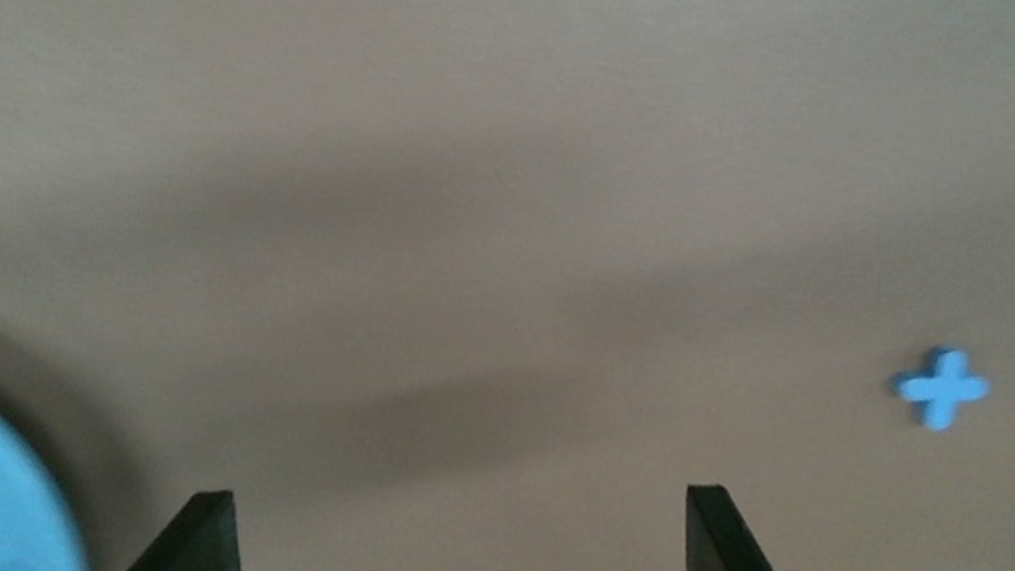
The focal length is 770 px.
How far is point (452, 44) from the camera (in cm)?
25.1
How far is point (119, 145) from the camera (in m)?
0.256
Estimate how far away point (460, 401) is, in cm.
27.6
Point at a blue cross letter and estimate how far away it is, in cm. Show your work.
Location: (942, 389)
Endpoints: (914, 407), (969, 362)
Apparent size = sqrt((969 - 914)**2 + (407 - 362)**2) = 71 px
Real size ~ 2.5 cm
Depth = focal length * real size / apparent size = 770 * 2.5 / 71 = 27.1 cm
